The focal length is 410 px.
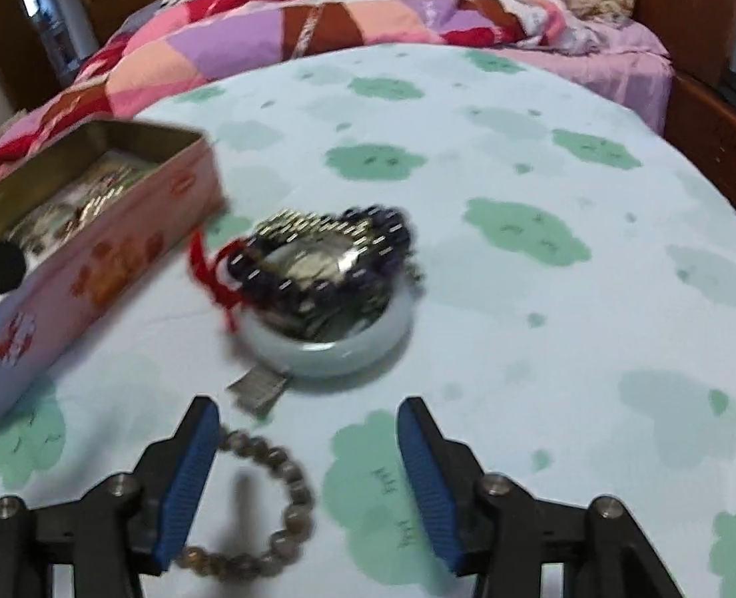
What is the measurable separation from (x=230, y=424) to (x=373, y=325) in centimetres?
6.7

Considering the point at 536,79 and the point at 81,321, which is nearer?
the point at 81,321

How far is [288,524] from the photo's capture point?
0.387ft

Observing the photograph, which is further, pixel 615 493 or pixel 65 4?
pixel 65 4

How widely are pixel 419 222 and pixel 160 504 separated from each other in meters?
0.18

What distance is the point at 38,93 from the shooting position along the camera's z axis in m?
2.37

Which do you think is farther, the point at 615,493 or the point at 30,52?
the point at 30,52

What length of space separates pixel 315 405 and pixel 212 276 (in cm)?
6.4

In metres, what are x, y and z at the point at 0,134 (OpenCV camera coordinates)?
(-2.399, -1.154, 1.730)

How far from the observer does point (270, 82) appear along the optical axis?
35.9 cm

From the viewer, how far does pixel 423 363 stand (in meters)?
0.16

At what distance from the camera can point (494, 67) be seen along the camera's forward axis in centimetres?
34.4

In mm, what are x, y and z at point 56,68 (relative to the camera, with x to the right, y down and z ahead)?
(-2932, -2332, 2649)

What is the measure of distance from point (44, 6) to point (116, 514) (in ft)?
15.97

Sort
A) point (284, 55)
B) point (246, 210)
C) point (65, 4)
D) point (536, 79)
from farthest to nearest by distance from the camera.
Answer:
1. point (65, 4)
2. point (284, 55)
3. point (536, 79)
4. point (246, 210)

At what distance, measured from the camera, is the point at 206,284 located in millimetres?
151

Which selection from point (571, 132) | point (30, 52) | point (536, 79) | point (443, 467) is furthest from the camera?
point (30, 52)

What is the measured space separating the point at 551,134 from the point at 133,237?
0.29 metres

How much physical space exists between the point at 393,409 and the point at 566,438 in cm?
6.8

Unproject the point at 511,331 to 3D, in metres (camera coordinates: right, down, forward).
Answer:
(0.062, 0.013, 0.166)

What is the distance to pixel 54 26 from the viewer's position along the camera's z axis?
2536mm

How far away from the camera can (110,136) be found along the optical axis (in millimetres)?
264

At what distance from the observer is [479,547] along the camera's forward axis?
6.5cm
